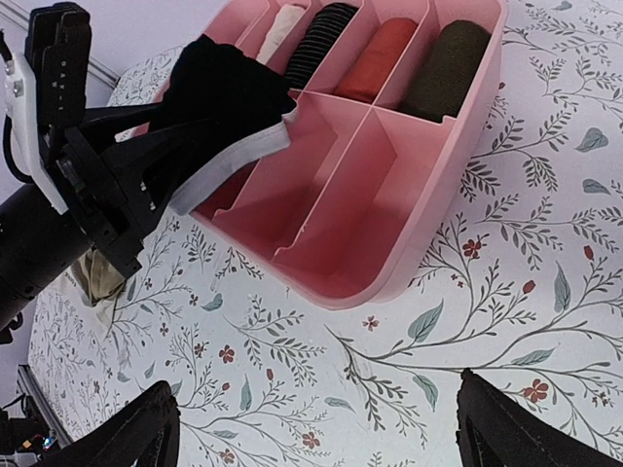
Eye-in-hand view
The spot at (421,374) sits 19.8 cm from the camera.
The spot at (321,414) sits 21.9 cm from the camera.
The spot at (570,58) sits 20.1 cm from the camera.
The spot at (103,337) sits 36.8 cm from the camera.
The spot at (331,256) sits 22.2 cm from the camera.
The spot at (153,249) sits 36.1 cm from the camera.
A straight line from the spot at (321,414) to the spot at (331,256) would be 11.9 cm long.
